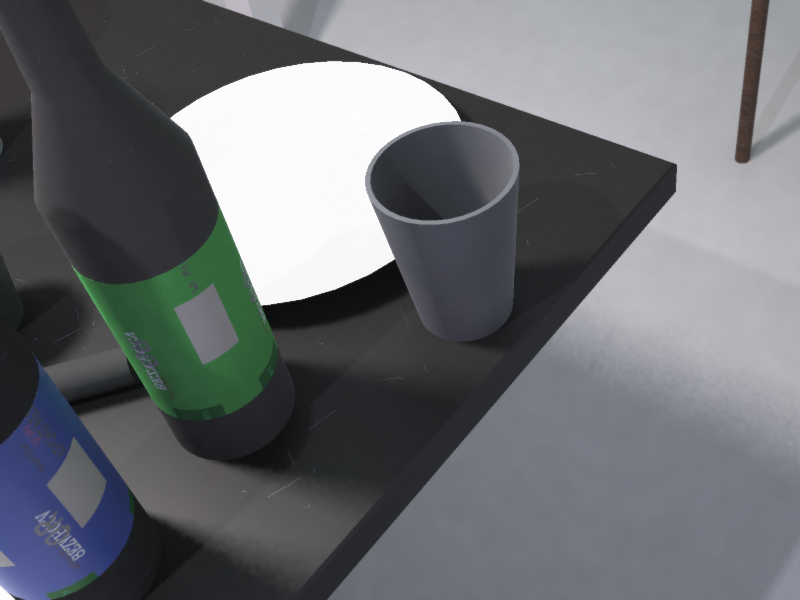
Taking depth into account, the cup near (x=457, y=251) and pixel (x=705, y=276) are 1301 mm apart.
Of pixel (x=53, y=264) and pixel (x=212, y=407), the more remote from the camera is pixel (x=53, y=264).
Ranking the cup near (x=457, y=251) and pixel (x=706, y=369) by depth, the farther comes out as pixel (x=706, y=369).
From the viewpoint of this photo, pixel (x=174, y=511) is 538 mm away.
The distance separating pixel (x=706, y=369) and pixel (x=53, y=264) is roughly 1166 mm.
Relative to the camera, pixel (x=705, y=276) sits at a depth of 1711 mm.
